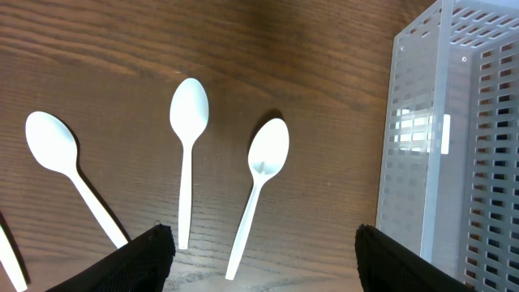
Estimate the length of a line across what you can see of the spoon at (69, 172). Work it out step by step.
Actual size ~ 12.8 cm
Edge pixels: (33, 113), (103, 229)
Apparent size = sqrt((103 - 33)**2 + (229 - 113)**2) = 135 px
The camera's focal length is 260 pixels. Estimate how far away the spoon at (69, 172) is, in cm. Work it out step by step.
Distance from the camera = focal length * actual size / apparent size = 260 * 12.8 / 135 = 24.7 cm
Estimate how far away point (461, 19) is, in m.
0.255
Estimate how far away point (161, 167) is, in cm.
26.1
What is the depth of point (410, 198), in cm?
23.4
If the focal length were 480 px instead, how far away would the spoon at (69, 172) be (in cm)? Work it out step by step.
Distance from the camera = focal length * actual size / apparent size = 480 * 12.8 / 135 = 45.5 cm
